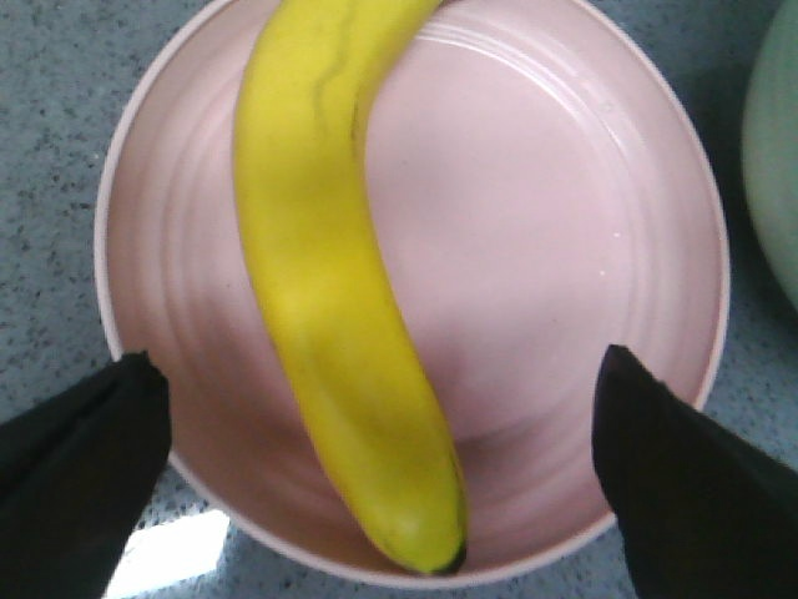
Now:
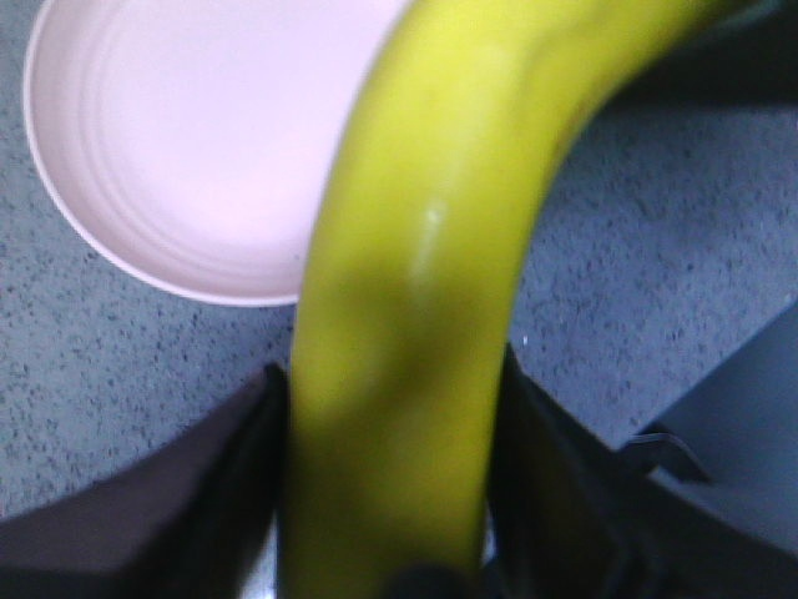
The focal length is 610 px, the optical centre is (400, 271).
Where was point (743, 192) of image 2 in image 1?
out of view
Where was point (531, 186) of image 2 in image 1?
moved
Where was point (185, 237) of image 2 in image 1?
[243, 395]
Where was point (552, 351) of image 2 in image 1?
out of view
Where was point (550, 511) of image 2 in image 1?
on the gripper
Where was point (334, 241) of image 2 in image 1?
moved
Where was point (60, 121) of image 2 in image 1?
[146, 174]
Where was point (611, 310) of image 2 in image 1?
out of view
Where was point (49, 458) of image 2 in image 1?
out of view
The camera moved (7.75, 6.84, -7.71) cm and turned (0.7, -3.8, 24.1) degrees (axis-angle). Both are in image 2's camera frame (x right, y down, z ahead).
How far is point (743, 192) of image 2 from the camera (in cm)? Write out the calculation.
In image 1: out of view, so can't triangulate
Estimated depth ≈ 28.2 cm
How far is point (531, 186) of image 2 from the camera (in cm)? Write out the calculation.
In image 1: it moved, so can't triangulate
Estimated depth ≈ 10.2 cm
